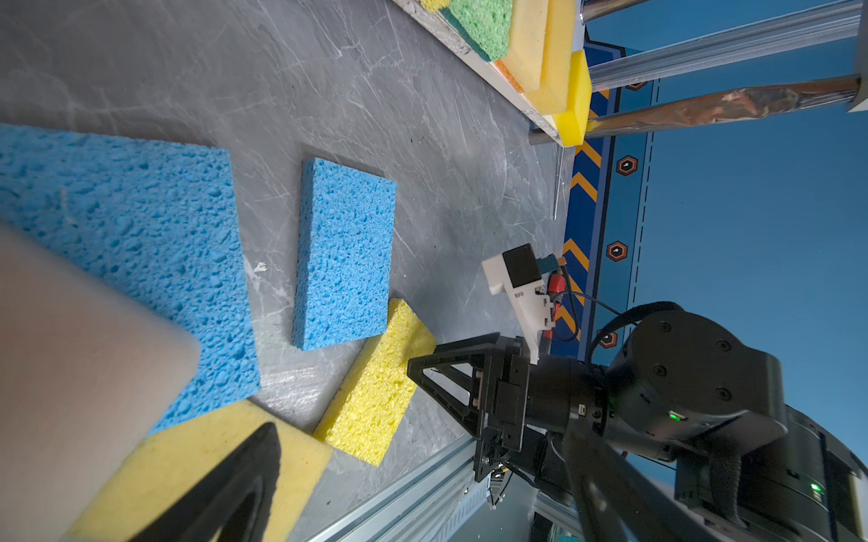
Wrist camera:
Scanning the photo from top to bottom, which of the blue sponge at (348, 198) or the green sponge at (480, 19) would you reach last? The blue sponge.
If you had to nudge the green sponge at (480, 19) into the gripper's reach, which direction, left or right, in the camera frame would you nudge it? Left.
As seen from the camera, a string stretched from the gripper to the small yellow sponge at (366, 411) would run in which direction, right or left? Left.
If you push the blue sponge at (348, 198) sideways from its right side, as seen from the camera, does it move away from the gripper or toward the gripper? Away from the gripper.
In a horizontally flipped copy of this photo, which side would the green sponge at (480, 19) be on compared with the blue sponge at (348, 198), left or right? Left.
